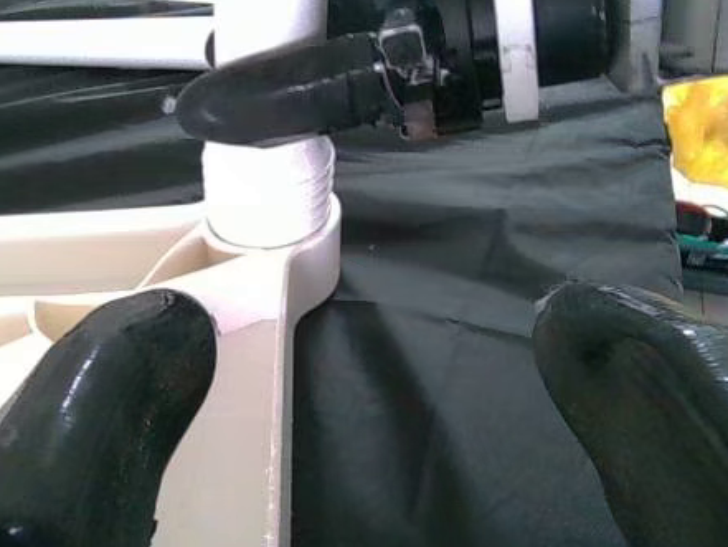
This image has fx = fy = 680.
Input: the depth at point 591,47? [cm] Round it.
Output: 20 centimetres.
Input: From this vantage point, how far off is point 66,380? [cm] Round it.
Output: 7 centimetres.
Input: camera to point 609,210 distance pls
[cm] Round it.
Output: 35 centimetres.
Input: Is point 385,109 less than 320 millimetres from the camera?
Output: Yes.
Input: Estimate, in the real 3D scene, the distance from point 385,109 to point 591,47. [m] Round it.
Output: 0.06 metres.
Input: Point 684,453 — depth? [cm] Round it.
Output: 7 centimetres.
